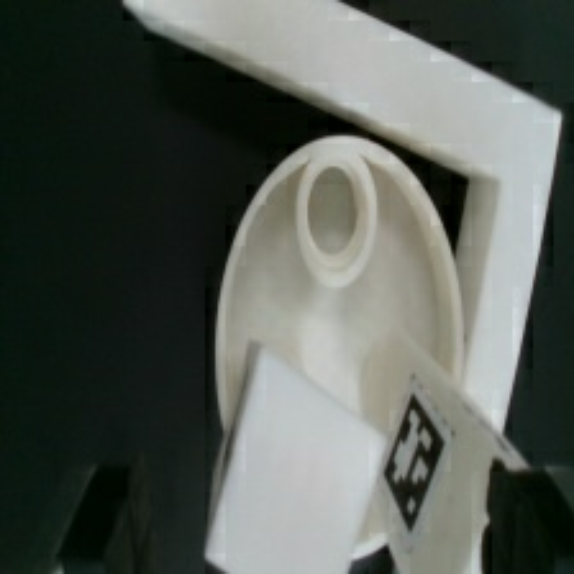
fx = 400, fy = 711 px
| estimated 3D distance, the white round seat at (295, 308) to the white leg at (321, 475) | 9 centimeters |
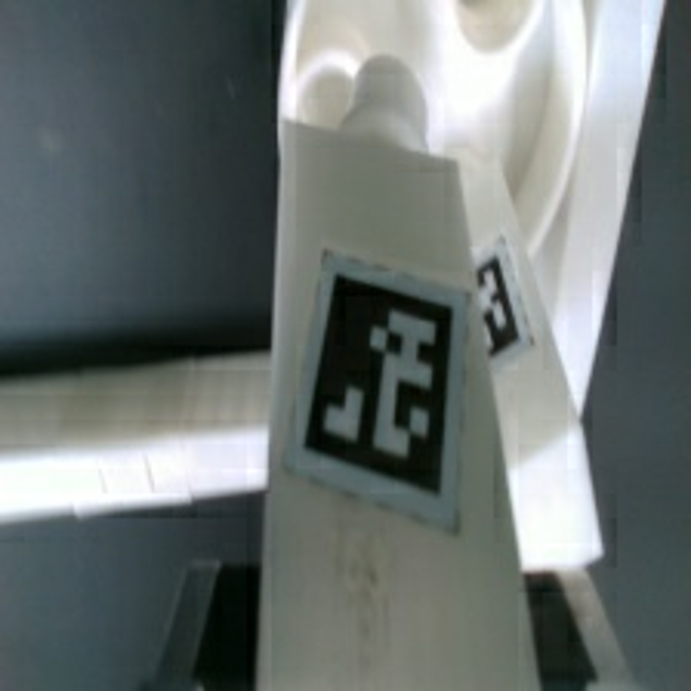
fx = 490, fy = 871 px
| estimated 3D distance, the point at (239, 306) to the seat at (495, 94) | 12 centimeters |
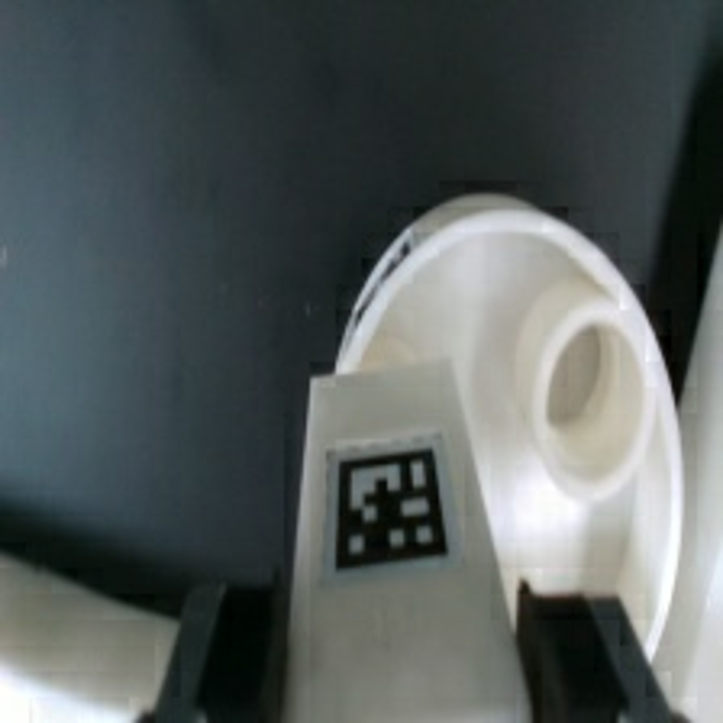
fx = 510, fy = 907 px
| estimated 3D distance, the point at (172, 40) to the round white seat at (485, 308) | 11 centimeters |
